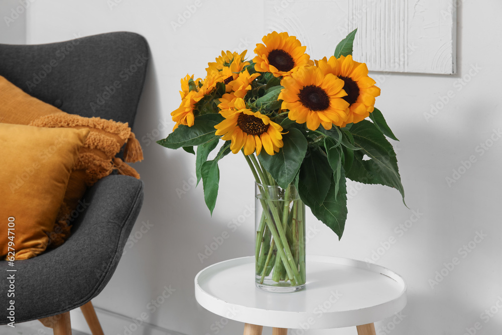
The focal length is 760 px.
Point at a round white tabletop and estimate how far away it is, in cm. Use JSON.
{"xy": [309, 304], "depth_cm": 136.2}
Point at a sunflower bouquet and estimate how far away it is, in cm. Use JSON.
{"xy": [288, 136], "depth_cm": 131.0}
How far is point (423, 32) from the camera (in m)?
1.560
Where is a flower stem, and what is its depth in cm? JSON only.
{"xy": [277, 226], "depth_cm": 138.7}
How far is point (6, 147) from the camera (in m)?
1.708
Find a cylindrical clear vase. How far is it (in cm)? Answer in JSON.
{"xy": [279, 238], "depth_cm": 138.9}
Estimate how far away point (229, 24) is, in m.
1.883
